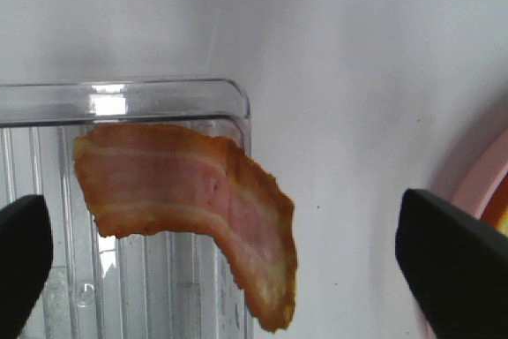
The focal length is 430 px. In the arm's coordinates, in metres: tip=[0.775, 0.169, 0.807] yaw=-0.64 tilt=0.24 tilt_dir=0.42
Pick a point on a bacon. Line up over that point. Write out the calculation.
Bacon: at (190, 199)
Spot straight below the gripper: (203, 163)
Offset right in the picture ≈ -0.005 m
Offset up in the picture ≈ -0.017 m
Picture right, in the arm's axes = (cos(yaw), sin(yaw)) = (cos(-0.64), sin(-0.64)) = (0.802, -0.597)
Picture up, in the arm's axes = (-sin(yaw), cos(yaw)) = (0.597, 0.802)
Move = offset right × picture right + offset up × picture up = -0.005 × (0.802, -0.597) + (-0.017) × (0.597, 0.802) = (-0.014, -0.011) m
New position = tip + move = (0.775, 0.169) + (-0.014, -0.011) = (0.761, 0.158) m
Length of the move = √((-0.014)² + (-0.011)²) = 0.018 m
Lined up already (within 0.02 m)? 0.018 < 0.02, so yes
